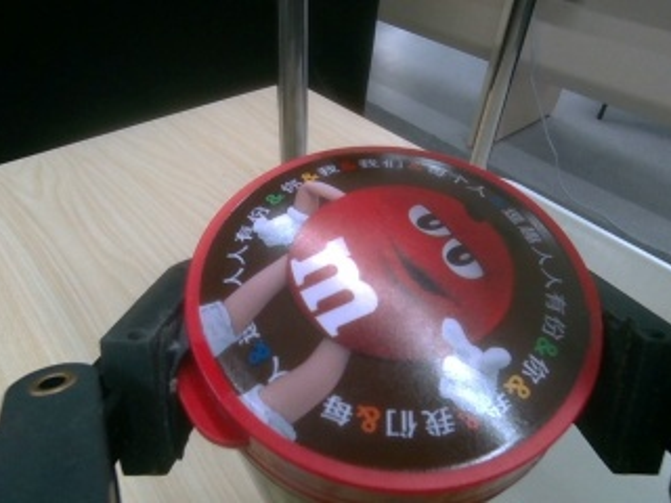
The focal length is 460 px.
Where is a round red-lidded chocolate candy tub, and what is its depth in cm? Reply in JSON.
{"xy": [388, 372], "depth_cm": 6.8}
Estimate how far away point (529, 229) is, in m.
0.086
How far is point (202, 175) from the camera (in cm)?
45.9
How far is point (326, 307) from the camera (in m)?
0.074
